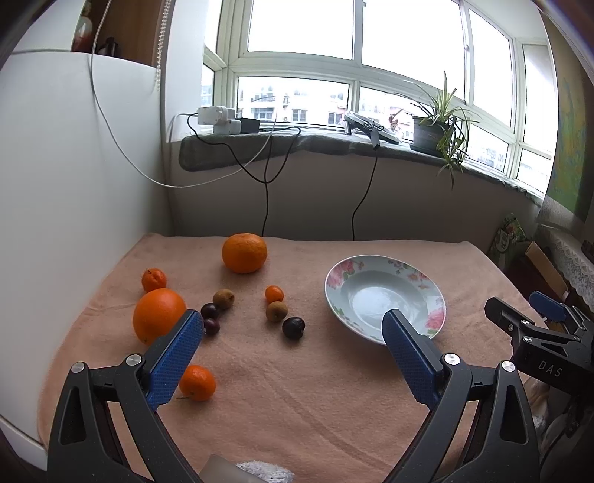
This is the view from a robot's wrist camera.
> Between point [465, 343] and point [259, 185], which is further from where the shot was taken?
point [259, 185]
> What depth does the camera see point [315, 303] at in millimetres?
308
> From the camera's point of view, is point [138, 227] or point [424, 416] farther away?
point [138, 227]
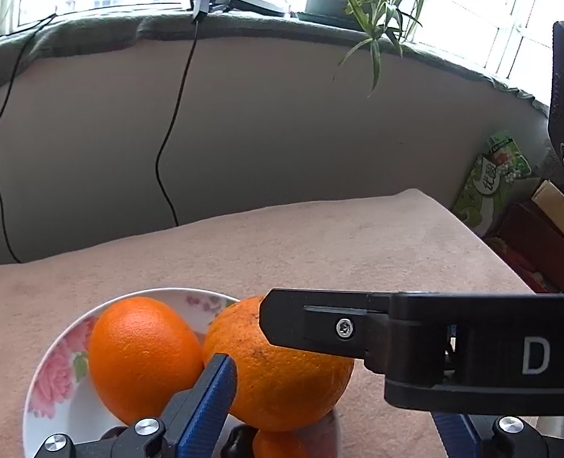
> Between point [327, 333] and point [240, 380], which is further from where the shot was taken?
point [240, 380]
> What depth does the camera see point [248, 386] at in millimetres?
125
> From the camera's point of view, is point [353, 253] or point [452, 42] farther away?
point [452, 42]
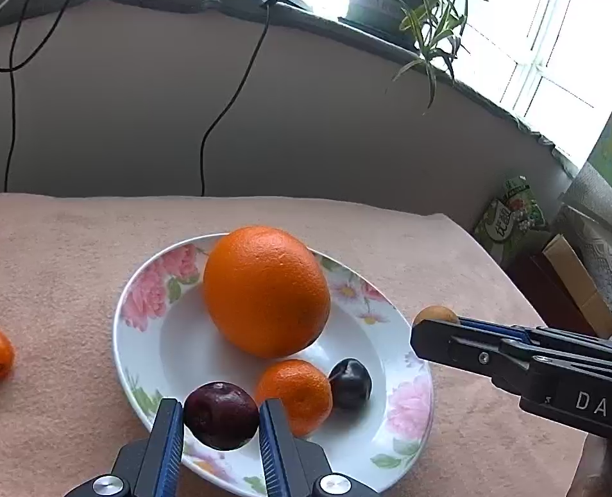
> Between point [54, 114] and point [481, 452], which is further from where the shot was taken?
point [54, 114]
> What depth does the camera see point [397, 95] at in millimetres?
556
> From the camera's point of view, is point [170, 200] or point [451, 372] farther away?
point [170, 200]
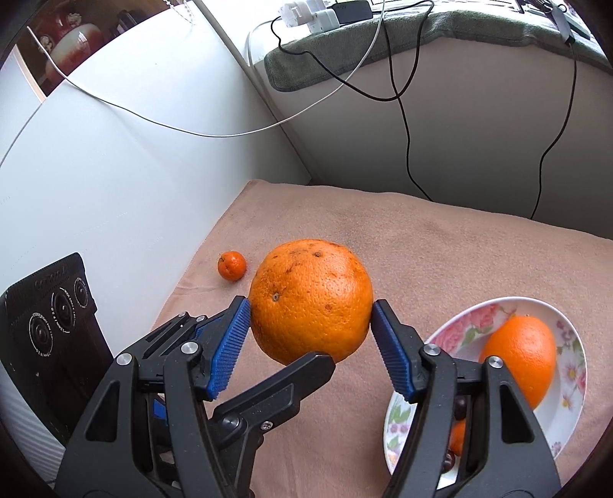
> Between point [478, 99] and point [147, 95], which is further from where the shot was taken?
point [147, 95]
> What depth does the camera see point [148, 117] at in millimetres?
253
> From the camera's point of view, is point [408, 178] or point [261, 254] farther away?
point [408, 178]
